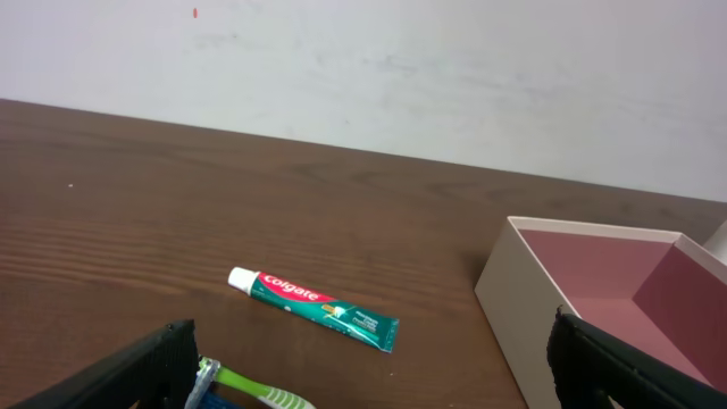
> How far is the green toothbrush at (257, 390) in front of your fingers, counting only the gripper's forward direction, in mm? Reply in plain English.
The approach-axis offset between the TCP and the green toothbrush at (257, 390) is 91 mm.
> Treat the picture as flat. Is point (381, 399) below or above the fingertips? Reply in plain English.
Point (381, 399) appears below the fingertips in the picture.
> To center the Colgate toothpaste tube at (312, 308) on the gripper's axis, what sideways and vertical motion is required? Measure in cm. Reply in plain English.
The in-plane displacement from the gripper axis to the Colgate toothpaste tube at (312, 308) amounts to 4.3 cm left and 13.5 cm down.
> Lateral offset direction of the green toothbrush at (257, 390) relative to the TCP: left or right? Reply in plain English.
In this image, the green toothbrush at (257, 390) sits on the gripper's left.
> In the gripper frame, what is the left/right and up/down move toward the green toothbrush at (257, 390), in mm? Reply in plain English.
The sideways and vertical offset from the gripper's axis to the green toothbrush at (257, 390) is 71 mm left and 141 mm down.
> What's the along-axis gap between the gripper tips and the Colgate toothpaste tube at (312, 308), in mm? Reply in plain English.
The approach depth from the fingertips to the Colgate toothpaste tube at (312, 308) is about 161 mm.
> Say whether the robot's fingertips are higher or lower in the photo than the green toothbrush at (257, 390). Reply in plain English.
The robot's fingertips are higher in the photo.
